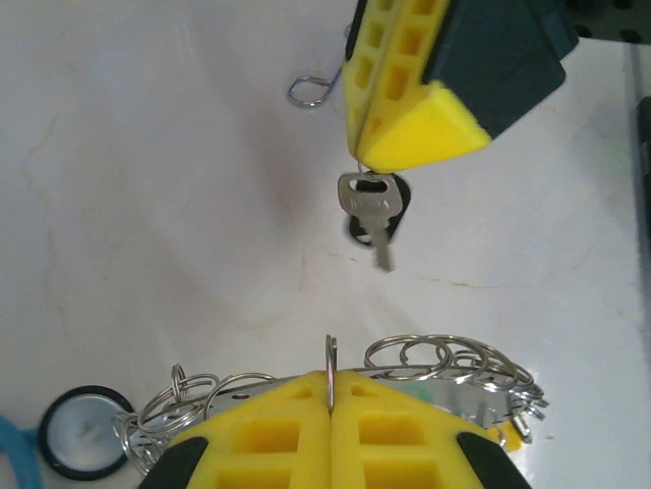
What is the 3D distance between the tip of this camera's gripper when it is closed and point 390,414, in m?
0.025

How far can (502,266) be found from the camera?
281 millimetres

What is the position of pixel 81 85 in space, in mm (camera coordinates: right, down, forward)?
(-234, -152, 380)

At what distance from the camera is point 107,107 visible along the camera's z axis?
0.363m

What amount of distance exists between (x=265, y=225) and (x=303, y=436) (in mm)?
235

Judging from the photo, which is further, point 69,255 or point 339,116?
point 339,116

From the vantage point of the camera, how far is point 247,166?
1.071ft

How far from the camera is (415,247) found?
0.942 feet

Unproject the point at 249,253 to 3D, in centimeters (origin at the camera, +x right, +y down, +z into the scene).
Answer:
(-5.3, 0.6, 27.8)

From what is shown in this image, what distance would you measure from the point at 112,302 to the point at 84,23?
368 mm

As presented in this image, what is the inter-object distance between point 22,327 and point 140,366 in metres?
0.079

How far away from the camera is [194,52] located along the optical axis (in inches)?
16.61

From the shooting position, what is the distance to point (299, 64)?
1.368ft

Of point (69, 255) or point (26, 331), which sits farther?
point (69, 255)

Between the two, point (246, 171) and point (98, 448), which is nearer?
point (98, 448)

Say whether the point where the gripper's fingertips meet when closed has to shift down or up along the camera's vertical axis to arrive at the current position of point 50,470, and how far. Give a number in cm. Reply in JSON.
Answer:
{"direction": "down", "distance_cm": 7.5}

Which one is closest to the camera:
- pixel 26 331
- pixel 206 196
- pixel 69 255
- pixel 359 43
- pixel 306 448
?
pixel 306 448

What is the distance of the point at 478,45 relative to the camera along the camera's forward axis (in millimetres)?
106

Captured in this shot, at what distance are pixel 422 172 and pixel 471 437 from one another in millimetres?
289

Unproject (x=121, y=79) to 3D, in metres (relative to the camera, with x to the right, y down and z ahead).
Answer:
(-0.200, -0.160, 0.388)

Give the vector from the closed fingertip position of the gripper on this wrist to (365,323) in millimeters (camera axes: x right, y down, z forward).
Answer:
(23, 15, 158)

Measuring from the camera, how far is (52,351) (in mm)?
231

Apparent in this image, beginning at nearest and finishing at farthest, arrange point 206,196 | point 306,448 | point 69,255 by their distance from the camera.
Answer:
point 306,448 < point 69,255 < point 206,196

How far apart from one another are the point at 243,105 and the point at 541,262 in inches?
11.28

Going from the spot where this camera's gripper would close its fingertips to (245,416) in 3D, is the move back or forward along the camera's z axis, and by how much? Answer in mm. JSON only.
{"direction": "back", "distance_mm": 22}

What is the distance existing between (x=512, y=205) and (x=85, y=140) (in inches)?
14.03

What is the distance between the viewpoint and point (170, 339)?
9.39 inches
